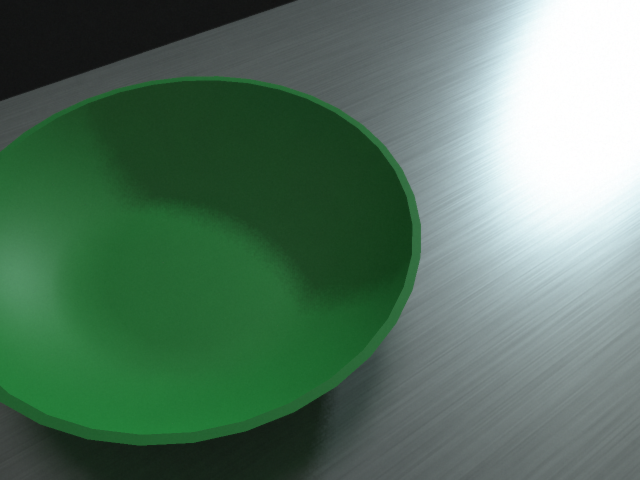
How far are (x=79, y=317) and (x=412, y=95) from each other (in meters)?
0.19

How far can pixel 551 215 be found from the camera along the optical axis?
0.881ft

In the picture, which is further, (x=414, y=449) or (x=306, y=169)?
(x=306, y=169)

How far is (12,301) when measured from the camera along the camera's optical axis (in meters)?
0.21

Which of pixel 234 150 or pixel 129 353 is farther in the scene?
pixel 234 150

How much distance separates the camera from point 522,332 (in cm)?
23.1

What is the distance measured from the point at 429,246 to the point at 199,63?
164 millimetres

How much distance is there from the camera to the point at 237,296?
9.17 inches

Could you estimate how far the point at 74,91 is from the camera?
0.31 metres

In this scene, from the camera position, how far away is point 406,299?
0.652ft

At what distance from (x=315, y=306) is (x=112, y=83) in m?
0.17

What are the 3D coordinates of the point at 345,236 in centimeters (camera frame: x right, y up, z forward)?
(1.0, 0.1, 24.3)

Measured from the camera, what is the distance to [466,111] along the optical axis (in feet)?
1.02

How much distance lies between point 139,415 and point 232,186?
0.370 feet

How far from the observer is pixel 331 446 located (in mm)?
202

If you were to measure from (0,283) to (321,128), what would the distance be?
135mm

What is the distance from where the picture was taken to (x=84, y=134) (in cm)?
25.7

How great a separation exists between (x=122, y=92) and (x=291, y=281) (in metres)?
0.11

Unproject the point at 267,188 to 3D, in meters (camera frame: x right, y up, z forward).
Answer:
(-0.022, 0.022, 0.267)

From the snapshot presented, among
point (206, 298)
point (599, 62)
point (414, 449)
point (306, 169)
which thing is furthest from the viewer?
point (599, 62)

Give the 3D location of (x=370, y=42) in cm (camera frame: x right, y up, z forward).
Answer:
(2.8, 11.0, 34.9)

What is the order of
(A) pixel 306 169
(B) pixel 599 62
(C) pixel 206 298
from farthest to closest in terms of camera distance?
(B) pixel 599 62
(A) pixel 306 169
(C) pixel 206 298

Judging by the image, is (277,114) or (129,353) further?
(277,114)
